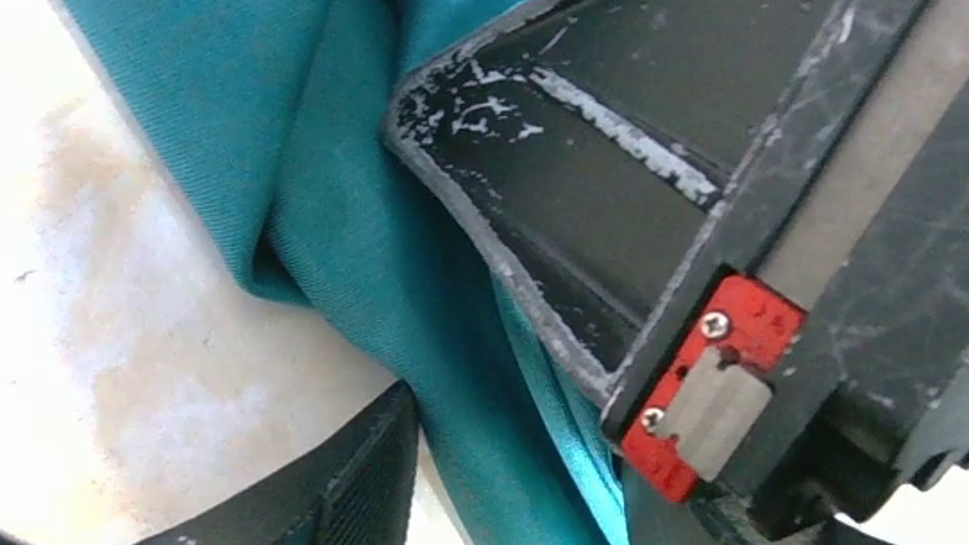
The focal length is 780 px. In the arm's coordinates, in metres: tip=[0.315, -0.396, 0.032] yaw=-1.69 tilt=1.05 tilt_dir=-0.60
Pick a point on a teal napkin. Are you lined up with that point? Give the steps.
Teal napkin: pixel (281, 88)
Spot straight below the gripper: (502, 400)
Error right in the picture ~ -0.045 m
Error up in the picture ~ 0.053 m
Picture right, in the arm's axes = (cos(yaw), sin(yaw)) = (cos(-1.69), sin(-1.69)) = (-0.119, -0.993)
Picture up, in the arm's axes = (-sin(yaw), cos(yaw)) = (0.993, -0.119)
Move = error right * picture right + error up * picture up = -0.045 * (-0.119, -0.993) + 0.053 * (0.993, -0.119) = (0.058, 0.038) m
Goal = tip + move = (0.315, -0.396) + (0.058, 0.038) = (0.373, -0.358) m
Distance to move = sqrt(0.058**2 + 0.038**2) = 0.069 m
Lined up (within 0.02 m)? 0.069 >= 0.02, so no
